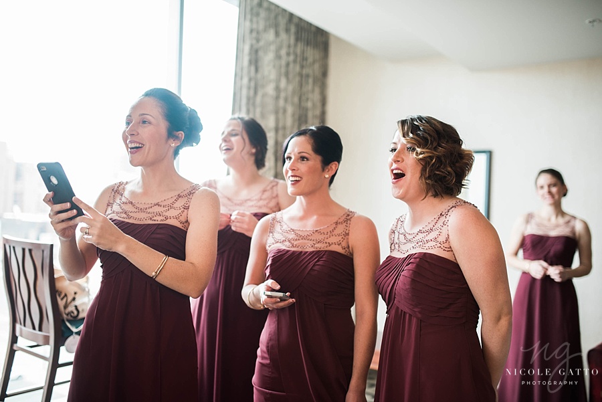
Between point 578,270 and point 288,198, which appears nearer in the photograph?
point 288,198

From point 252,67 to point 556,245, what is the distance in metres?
3.36

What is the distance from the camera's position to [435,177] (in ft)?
6.22

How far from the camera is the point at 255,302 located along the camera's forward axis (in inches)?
89.0

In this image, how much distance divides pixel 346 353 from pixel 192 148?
3303 millimetres

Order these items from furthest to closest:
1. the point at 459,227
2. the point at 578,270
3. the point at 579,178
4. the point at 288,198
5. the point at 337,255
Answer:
the point at 579,178, the point at 578,270, the point at 288,198, the point at 337,255, the point at 459,227

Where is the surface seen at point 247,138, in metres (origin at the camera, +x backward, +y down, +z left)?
(-3.31, -0.39, 0.33)

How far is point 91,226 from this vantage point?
182 centimetres

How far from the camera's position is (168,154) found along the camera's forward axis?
7.00 ft

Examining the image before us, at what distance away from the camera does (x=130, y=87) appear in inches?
176

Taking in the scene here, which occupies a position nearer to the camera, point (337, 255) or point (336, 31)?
point (337, 255)

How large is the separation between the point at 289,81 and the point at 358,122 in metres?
1.02

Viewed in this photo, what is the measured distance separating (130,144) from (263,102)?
375 centimetres

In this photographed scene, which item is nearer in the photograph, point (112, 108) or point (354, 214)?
point (354, 214)

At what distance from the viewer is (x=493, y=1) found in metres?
3.57

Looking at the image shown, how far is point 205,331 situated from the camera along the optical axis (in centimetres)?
286

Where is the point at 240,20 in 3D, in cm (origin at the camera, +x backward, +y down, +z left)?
(-541, -184, 62)

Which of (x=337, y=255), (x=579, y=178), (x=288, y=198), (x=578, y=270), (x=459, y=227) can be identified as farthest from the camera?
(x=579, y=178)

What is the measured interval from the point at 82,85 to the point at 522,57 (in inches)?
153

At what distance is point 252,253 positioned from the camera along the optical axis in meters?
2.42

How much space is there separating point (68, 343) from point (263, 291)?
1856 mm

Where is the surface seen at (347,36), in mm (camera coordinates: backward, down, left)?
(-5258, -1635, -462)

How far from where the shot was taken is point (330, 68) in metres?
6.71
